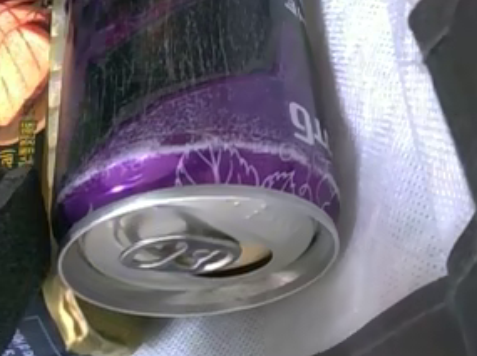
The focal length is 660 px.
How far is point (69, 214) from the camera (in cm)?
11.8
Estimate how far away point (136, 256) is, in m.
0.123
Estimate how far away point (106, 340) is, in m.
0.146
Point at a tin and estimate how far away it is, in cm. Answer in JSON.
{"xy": [198, 191], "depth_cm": 11.3}
